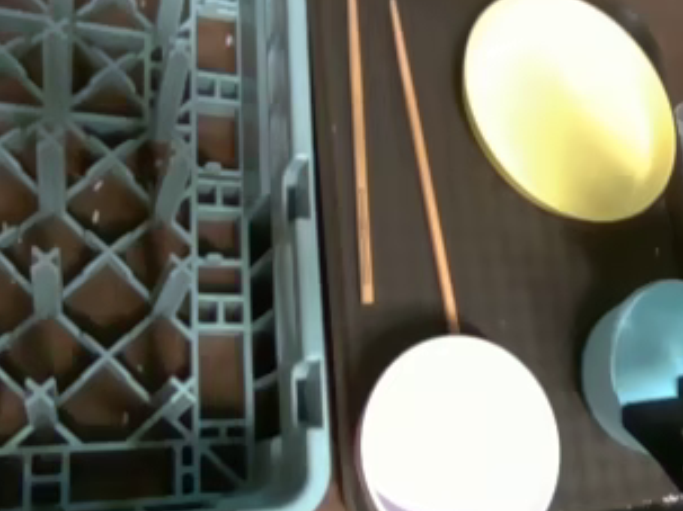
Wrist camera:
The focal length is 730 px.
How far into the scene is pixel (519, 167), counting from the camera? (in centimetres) Approximately 50.4 centimetres.
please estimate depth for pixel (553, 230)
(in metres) Approximately 0.505 metres.
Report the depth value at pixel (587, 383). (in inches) Approximately 18.4 inches.
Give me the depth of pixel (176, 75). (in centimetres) Approximately 38.0 centimetres.
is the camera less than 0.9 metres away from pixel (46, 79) Yes.
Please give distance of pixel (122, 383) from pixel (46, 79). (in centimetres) Approximately 16.3 centimetres.
